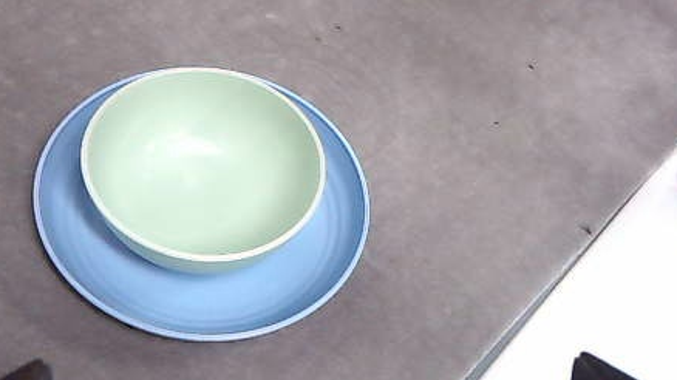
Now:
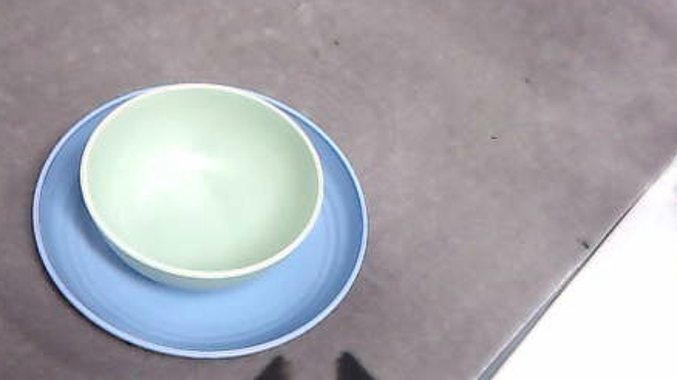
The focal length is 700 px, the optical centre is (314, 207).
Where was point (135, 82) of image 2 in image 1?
[135, 66]
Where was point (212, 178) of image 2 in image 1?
[213, 162]
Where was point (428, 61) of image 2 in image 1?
[431, 46]
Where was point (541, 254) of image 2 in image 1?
[543, 239]
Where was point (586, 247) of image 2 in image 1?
[588, 233]
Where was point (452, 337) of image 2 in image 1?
[453, 322]
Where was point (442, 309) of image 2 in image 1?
[444, 294]
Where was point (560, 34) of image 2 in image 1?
[563, 20]
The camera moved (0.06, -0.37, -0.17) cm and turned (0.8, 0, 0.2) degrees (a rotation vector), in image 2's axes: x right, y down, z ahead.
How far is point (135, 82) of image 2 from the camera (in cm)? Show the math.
Same point in image 1: (135, 66)
Lens distortion: small
Corrected for the turn = (135, 66) rotated by (-0.8, 0, -0.2) degrees = (135, 77)
Disparity in y = 77 - 82 = -5 px, too small to triangulate
Estimated depth ≈ 50.9 cm
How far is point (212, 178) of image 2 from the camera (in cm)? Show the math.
Same point in image 1: (213, 162)
Lens distortion: small
Corrected for the turn = (213, 162) rotated by (-0.8, 0, -0.2) degrees = (213, 172)
Disparity in y = 172 - 178 = -6 px, too small to triangulate
Estimated depth ≈ 46.6 cm
